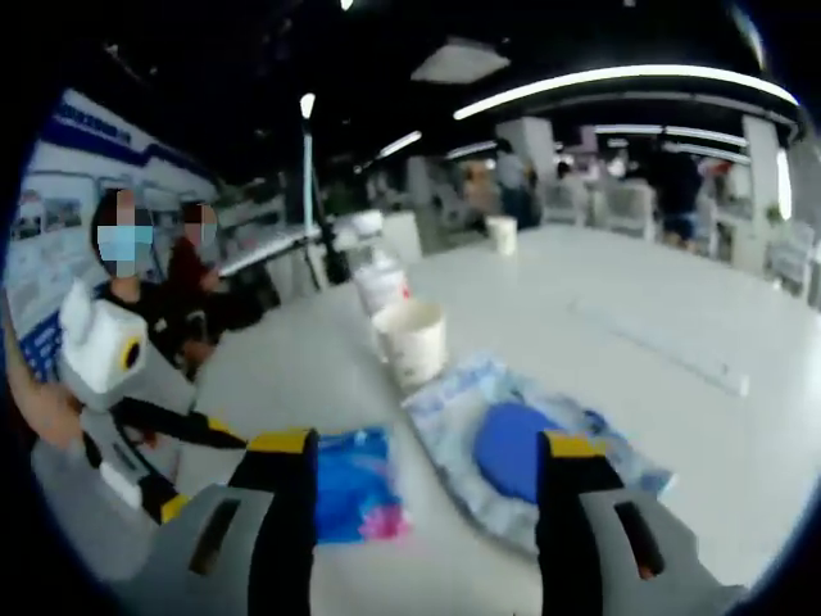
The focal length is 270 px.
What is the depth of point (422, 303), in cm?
28.0
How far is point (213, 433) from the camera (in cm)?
17.9
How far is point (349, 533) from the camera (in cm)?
13.6
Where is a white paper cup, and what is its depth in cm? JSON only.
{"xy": [403, 340], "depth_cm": 23.0}
